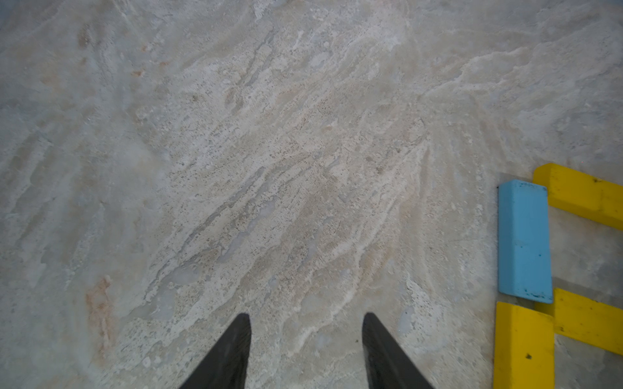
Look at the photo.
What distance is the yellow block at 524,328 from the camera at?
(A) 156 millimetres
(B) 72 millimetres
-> (A) 156 millimetres
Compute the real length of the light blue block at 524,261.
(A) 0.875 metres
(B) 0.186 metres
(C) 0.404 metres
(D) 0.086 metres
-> (D) 0.086 metres
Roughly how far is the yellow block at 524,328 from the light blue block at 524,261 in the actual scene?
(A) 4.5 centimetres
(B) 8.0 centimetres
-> (A) 4.5 centimetres
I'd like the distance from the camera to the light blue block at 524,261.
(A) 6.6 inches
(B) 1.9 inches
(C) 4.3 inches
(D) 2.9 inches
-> (A) 6.6 inches
